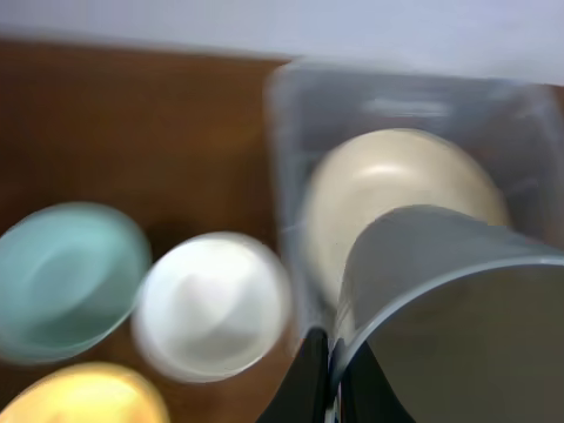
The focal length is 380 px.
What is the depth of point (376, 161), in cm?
40.5
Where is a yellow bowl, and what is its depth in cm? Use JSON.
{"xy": [80, 397], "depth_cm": 30.5}
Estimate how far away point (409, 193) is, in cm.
41.9
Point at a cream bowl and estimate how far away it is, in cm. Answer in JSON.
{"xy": [396, 189], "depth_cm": 41.8}
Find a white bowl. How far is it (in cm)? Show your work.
Position in the image: (210, 304)
Edges: (173, 249), (248, 367)
Size in pixels = sqrt((248 - 173)^2 + (367 - 249)^2) = 140 px
True size: about 13.0 cm
Depth = focal length * true size / size in pixels = 380 * 13.0 / 140 = 35.3 cm
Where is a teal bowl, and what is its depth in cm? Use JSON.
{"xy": [59, 276], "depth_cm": 34.5}
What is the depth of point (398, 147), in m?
0.403
